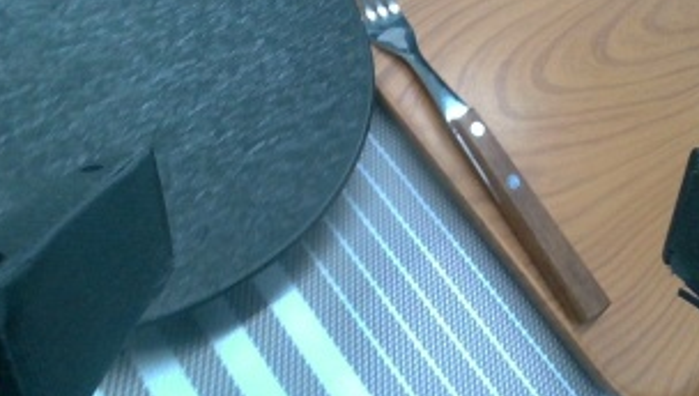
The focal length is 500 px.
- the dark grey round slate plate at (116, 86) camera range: 196 millimeters
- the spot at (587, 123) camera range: 233 millimeters
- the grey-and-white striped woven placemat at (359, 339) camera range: 176 millimeters
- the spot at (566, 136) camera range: 228 millimeters
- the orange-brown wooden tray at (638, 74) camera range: 252 millimeters
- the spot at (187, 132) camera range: 189 millimeters
